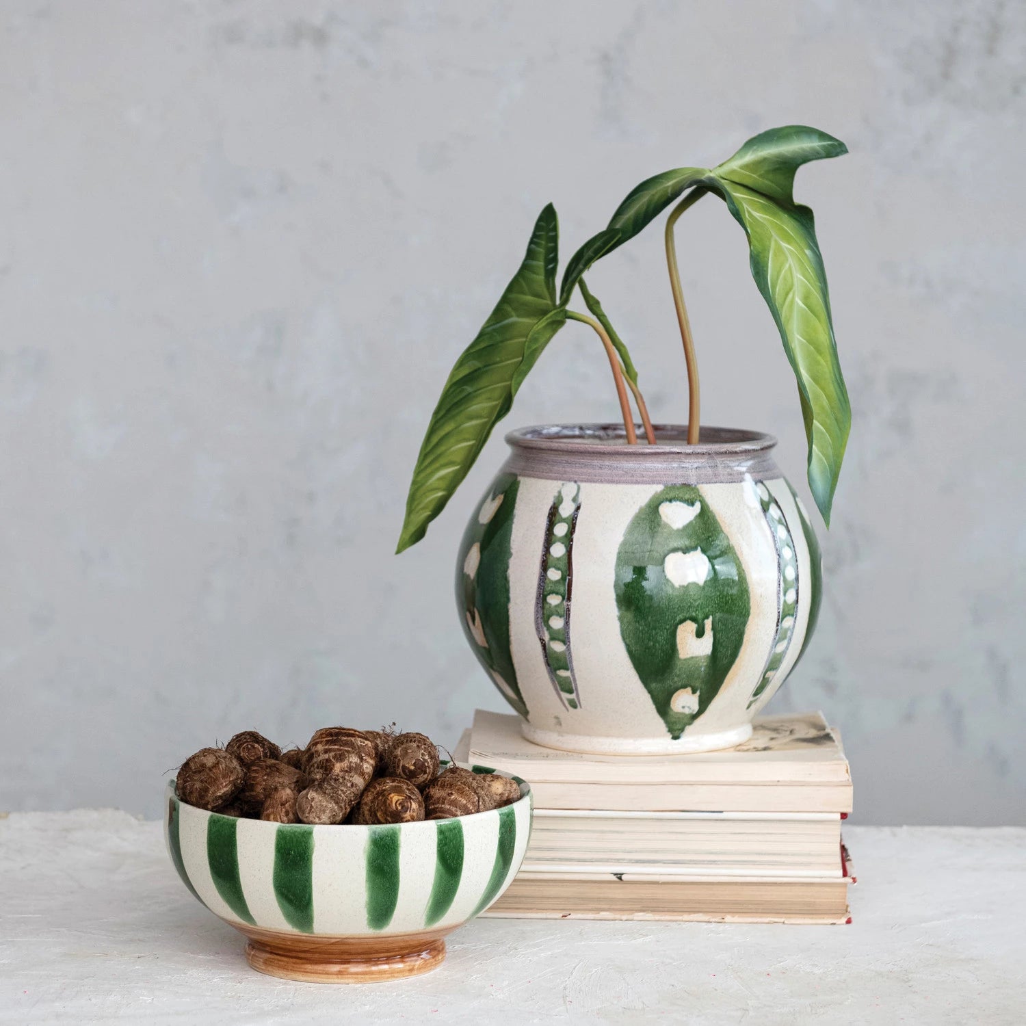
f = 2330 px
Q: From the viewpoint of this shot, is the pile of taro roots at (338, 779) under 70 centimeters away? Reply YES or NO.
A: NO
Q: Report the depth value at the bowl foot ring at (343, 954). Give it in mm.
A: 1260 millimeters
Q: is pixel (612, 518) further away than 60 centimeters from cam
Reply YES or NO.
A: YES
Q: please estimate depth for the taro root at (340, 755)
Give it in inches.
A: 49.8 inches
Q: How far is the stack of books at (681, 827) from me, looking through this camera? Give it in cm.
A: 138.2 centimeters
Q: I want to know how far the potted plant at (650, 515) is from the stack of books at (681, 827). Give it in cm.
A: 18.6 centimeters
